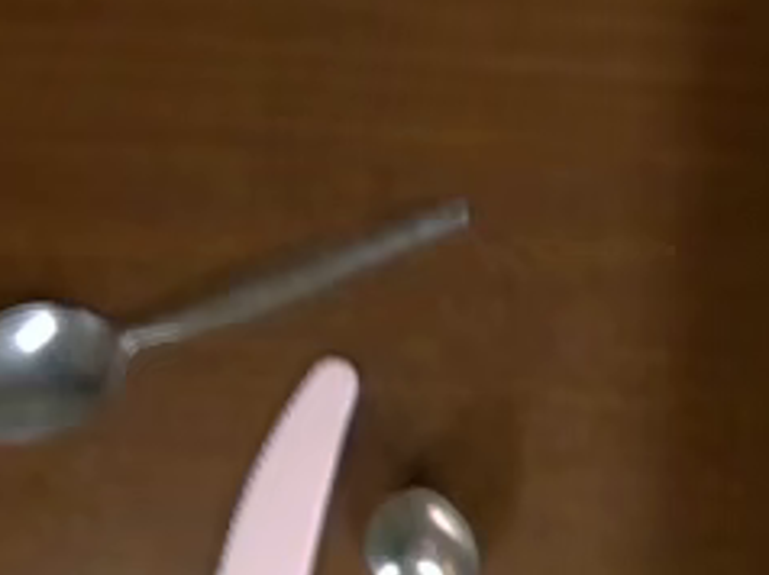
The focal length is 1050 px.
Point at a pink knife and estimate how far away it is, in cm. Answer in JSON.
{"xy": [276, 521], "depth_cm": 25.8}
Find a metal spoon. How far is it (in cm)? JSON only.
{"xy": [27, 376], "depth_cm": 25.3}
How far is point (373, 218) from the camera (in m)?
0.252
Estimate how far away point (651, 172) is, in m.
0.249
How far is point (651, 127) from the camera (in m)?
0.248
